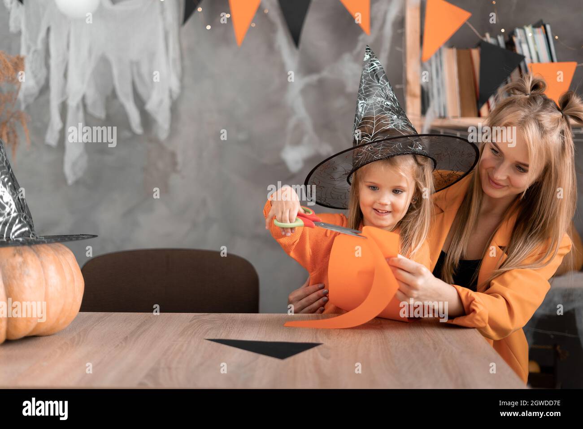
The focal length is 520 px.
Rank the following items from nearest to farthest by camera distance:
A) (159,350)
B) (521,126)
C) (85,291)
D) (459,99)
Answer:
(159,350)
(521,126)
(85,291)
(459,99)

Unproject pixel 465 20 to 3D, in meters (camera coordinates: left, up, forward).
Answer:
(-0.77, 0.86, 2.30)

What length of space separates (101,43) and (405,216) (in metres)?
1.75

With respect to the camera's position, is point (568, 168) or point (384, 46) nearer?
point (568, 168)

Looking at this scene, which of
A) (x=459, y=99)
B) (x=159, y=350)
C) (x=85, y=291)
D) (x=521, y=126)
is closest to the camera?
(x=159, y=350)

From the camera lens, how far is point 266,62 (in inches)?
94.0

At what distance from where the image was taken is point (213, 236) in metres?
2.47

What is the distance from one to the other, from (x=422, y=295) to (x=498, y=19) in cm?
176

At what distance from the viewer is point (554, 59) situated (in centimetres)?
219

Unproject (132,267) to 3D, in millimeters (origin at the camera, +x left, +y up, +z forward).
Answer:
(528, -176, 1728)

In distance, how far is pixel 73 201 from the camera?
8.07ft

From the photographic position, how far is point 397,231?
4.31 feet

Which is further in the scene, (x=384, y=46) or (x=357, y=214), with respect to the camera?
(x=384, y=46)

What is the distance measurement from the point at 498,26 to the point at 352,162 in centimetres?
151

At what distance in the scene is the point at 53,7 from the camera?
2.36m

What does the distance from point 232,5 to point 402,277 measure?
5.61ft

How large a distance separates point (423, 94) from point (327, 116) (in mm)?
441

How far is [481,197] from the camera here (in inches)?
57.9

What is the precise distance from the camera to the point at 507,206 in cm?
149

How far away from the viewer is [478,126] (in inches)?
82.3

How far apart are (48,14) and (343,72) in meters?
1.37

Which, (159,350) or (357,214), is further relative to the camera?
(357,214)

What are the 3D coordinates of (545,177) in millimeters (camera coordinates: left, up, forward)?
(-675, 97, 1378)
